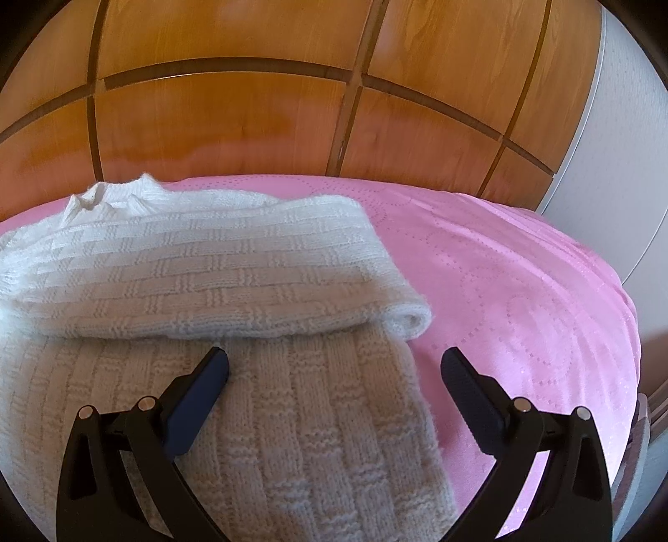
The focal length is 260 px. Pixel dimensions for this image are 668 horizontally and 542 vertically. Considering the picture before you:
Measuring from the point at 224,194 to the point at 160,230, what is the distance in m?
0.088

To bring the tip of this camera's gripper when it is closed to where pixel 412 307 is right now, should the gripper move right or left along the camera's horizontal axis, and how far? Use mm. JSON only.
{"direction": "right", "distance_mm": 47}

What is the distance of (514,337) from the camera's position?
19.3 cm

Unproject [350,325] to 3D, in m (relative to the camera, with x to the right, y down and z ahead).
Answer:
(0.010, 0.025, 0.138)

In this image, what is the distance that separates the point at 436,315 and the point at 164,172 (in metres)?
0.400

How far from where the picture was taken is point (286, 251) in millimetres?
180

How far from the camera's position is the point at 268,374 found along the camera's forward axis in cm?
11.3

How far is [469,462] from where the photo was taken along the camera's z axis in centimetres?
10.8

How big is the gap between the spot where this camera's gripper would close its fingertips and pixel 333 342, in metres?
0.005

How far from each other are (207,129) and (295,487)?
1.294ft

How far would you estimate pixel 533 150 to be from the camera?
0.493m

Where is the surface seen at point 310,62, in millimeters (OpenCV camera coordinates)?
(-31, -300, 263)

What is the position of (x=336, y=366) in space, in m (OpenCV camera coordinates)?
(0.002, 0.043, 0.122)

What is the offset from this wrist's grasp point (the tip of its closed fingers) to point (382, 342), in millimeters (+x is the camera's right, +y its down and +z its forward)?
(26, -3, 5)

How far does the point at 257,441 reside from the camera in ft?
0.291

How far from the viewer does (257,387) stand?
0.352 feet

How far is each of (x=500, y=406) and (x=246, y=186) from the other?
0.325 m

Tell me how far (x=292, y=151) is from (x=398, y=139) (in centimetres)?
18.9

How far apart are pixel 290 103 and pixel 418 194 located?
264 mm

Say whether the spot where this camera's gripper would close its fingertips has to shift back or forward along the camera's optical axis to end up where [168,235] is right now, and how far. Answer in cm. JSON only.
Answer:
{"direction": "forward", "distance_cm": 4.2}

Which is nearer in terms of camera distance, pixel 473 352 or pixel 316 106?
pixel 473 352

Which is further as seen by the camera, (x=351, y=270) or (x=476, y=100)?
(x=476, y=100)

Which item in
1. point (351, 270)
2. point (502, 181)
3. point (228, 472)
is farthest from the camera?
point (502, 181)

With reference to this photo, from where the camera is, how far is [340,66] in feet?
0.911

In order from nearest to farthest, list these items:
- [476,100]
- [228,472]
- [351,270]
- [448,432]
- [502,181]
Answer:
1. [228,472]
2. [448,432]
3. [351,270]
4. [476,100]
5. [502,181]

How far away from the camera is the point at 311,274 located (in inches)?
6.51

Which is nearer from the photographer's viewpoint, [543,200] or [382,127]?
[382,127]
